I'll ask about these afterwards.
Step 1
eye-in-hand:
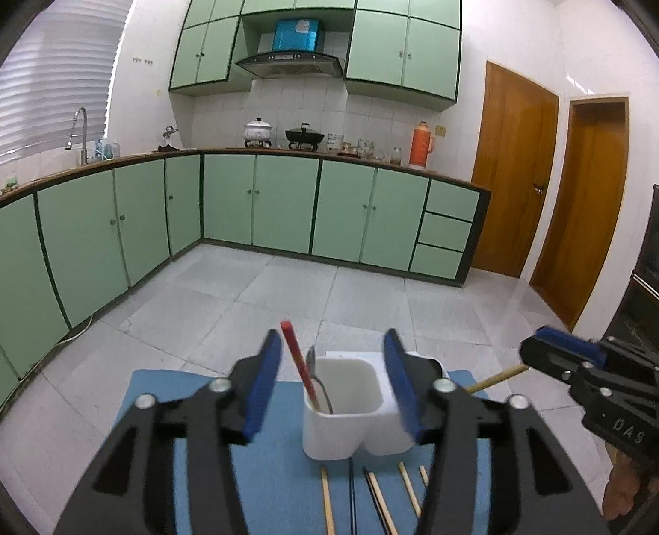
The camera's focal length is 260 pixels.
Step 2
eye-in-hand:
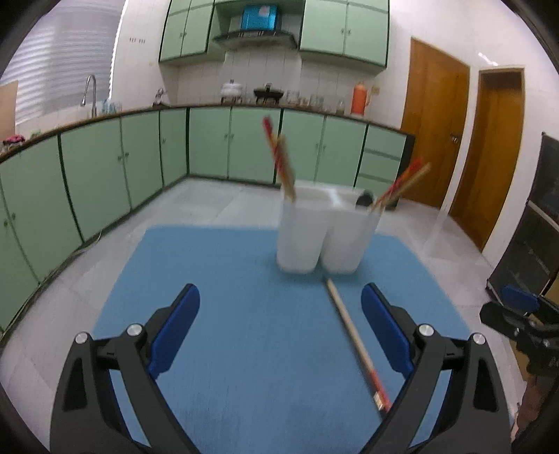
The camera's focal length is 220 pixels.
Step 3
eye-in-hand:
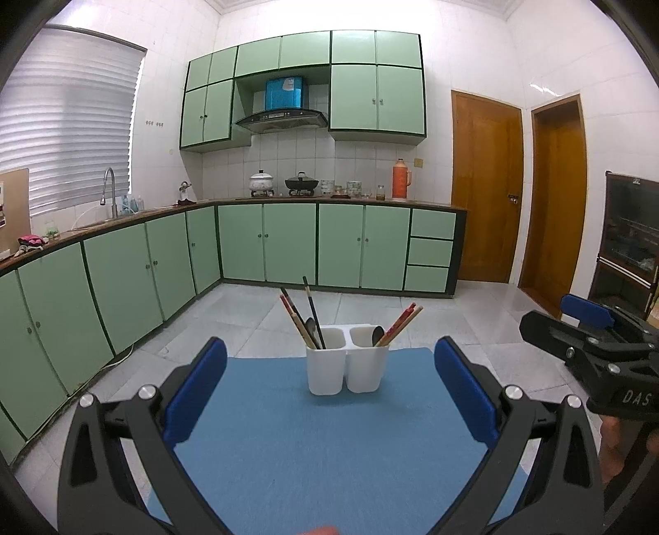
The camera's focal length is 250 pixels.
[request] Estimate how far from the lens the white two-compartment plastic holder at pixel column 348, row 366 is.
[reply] I'd estimate 44 centimeters.
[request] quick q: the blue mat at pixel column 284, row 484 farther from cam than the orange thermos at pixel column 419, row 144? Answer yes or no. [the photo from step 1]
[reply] no
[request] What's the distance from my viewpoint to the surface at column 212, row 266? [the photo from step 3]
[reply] It's about 215 centimeters away.
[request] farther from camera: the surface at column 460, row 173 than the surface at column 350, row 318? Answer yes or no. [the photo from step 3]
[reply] yes
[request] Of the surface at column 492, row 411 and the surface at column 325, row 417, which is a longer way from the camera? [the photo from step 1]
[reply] My answer is the surface at column 325, row 417.
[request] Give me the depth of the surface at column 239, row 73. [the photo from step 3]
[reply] Looks like 173 centimeters.
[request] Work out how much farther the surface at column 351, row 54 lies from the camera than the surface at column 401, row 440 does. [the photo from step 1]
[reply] Roughly 115 centimeters.
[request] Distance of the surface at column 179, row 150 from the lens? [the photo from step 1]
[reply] About 150 centimeters from the camera.
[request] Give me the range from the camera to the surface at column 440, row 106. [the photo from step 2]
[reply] That's 168 centimeters.
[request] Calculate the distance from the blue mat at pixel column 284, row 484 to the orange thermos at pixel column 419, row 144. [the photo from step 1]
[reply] Just about 185 centimeters.
